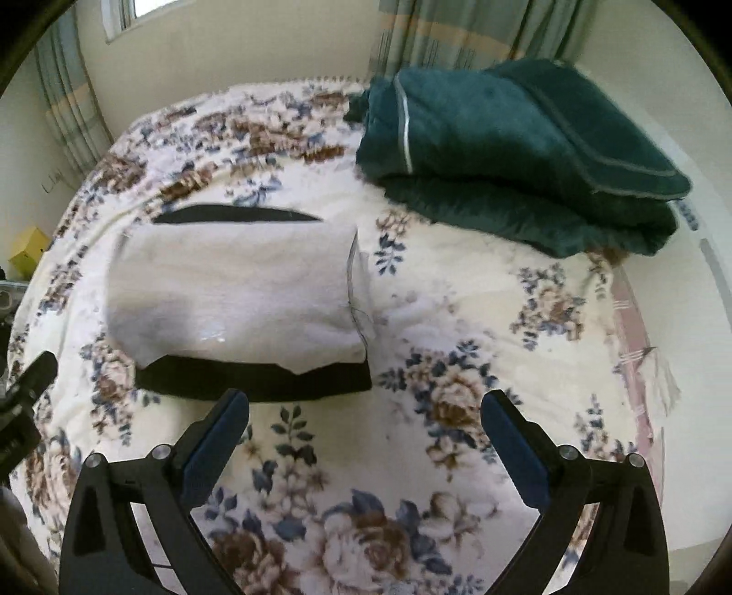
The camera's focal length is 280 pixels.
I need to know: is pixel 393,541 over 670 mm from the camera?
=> No.
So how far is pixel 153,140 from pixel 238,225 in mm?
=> 772
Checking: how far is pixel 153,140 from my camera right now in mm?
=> 598
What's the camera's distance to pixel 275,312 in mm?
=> 266
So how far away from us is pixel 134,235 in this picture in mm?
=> 241
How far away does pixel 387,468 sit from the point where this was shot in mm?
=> 344
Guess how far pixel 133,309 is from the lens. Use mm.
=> 224
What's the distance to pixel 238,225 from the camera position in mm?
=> 290
